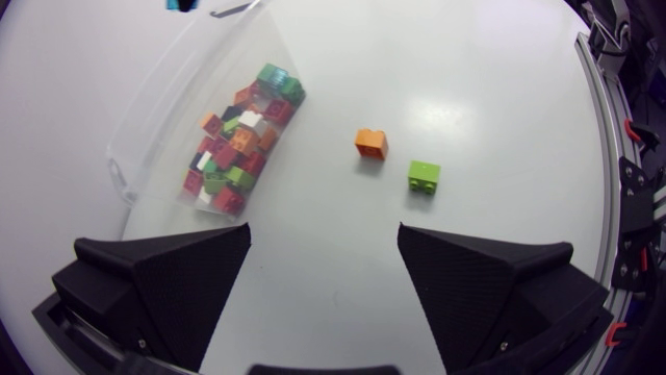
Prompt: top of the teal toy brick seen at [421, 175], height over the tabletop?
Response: It reaches 32 mm.

